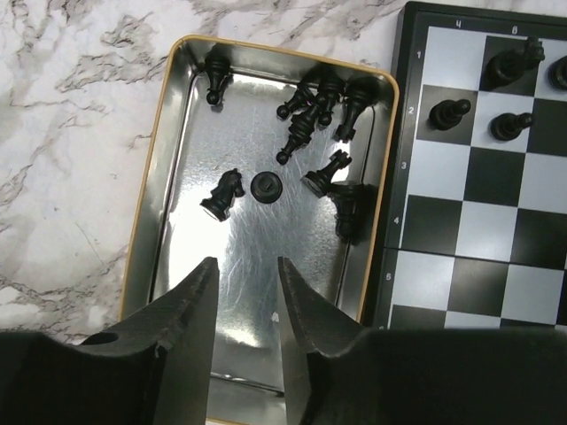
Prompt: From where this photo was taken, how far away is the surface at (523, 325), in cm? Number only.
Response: 22.7

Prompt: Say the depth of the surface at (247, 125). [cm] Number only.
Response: 23.6

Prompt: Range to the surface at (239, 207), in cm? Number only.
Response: 23.7

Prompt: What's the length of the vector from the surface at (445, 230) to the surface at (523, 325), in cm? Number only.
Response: 7.2

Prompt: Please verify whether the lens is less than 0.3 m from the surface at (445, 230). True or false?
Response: True

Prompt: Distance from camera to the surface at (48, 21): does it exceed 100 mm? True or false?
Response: True

